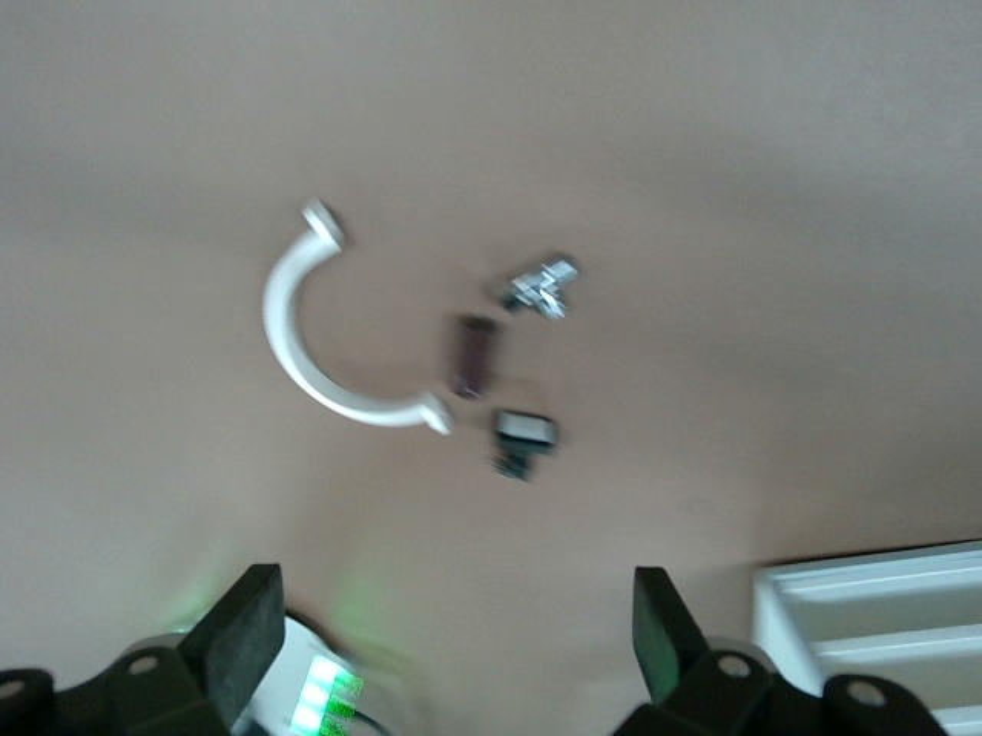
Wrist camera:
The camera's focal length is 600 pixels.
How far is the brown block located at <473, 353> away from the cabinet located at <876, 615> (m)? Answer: 0.487
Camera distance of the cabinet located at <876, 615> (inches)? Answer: 23.0
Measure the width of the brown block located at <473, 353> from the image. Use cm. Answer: 3.1
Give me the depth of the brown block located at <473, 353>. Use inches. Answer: 18.3
